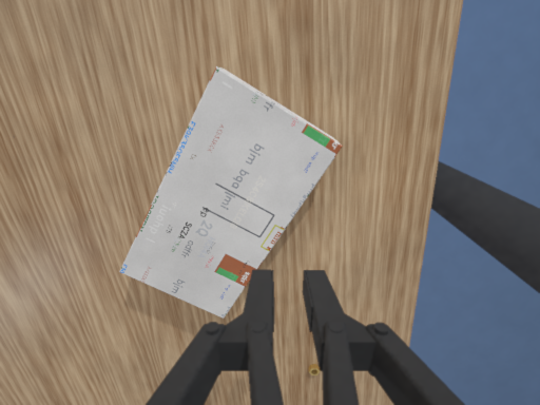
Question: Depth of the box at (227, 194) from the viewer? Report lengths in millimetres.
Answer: 187 mm

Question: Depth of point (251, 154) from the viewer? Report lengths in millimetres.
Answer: 177 mm

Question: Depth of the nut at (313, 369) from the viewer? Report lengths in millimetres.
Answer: 281 mm

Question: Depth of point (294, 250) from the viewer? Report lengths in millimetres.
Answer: 236 mm

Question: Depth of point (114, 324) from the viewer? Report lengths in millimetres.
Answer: 268 mm

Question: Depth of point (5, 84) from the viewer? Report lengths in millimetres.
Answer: 190 mm

